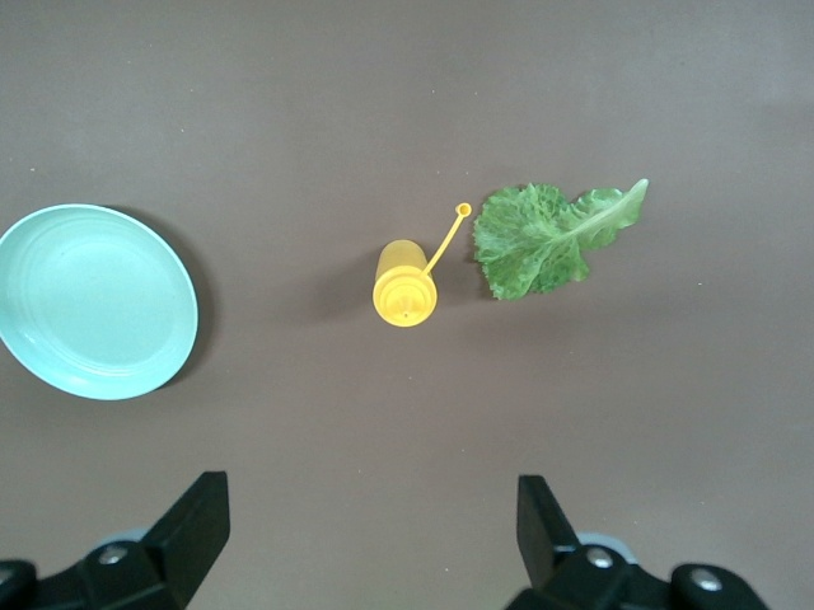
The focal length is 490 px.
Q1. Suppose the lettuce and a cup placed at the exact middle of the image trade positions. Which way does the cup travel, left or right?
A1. right

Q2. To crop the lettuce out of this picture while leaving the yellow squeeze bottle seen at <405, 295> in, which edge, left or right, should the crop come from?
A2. right

